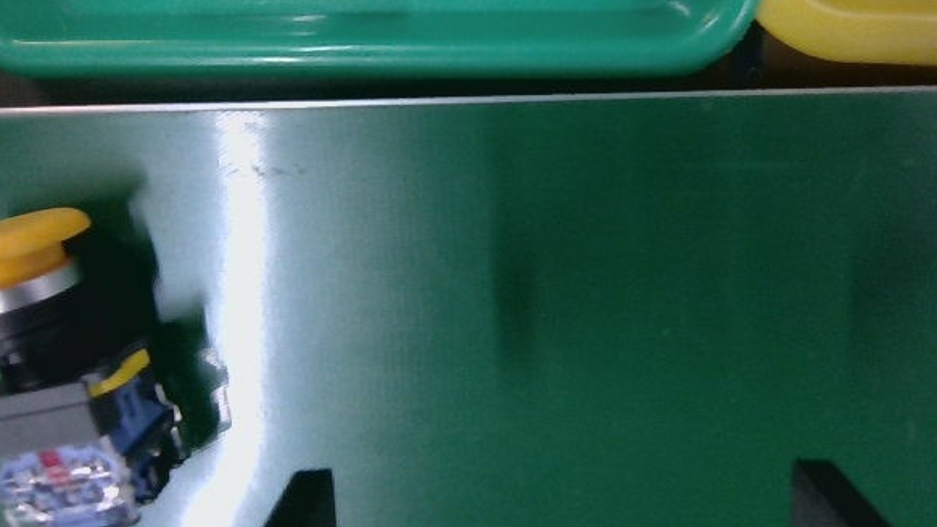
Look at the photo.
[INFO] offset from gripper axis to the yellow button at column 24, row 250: left 0.121 metres and up 0.047 metres
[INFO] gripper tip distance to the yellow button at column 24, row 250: 0.131 metres
